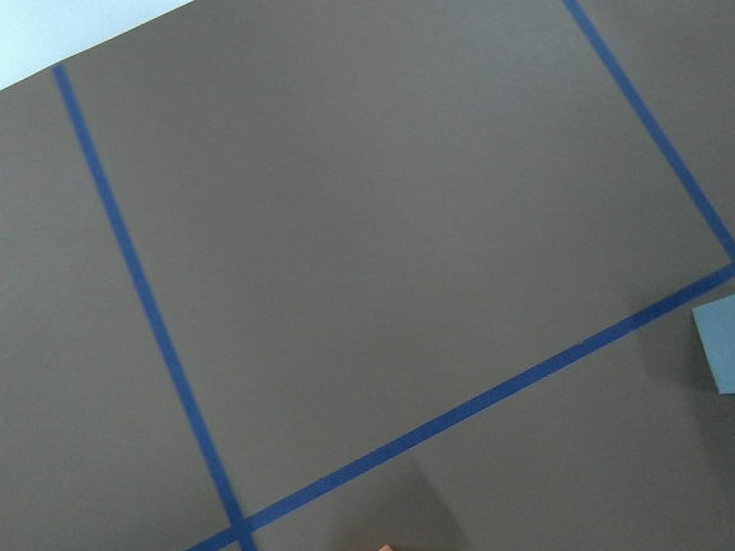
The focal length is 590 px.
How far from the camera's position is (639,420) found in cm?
41.3

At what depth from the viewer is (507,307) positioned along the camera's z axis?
1.422 feet

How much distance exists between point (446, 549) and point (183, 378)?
0.725ft

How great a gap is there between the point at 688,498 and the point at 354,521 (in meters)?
0.228

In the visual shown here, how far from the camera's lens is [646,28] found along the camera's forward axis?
47.6 centimetres

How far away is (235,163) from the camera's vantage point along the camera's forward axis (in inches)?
18.39

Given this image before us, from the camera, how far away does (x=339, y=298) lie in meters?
0.441

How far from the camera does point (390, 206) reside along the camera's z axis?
0.454 m

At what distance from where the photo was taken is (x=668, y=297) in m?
0.430

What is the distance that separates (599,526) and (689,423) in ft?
0.314

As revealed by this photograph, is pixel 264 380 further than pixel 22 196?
No

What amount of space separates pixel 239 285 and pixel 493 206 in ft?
0.664

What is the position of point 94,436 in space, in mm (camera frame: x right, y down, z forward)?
(-198, 117, 428)

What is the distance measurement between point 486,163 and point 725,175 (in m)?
0.180

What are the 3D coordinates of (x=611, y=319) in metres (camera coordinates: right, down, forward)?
(0.177, 0.032, 0.429)

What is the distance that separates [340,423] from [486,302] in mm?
138

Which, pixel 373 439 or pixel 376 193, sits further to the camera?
pixel 376 193

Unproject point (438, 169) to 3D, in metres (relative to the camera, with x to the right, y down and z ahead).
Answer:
(0.055, -0.083, 0.459)

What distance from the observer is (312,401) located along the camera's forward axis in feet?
1.398

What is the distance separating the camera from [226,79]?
48.3 cm
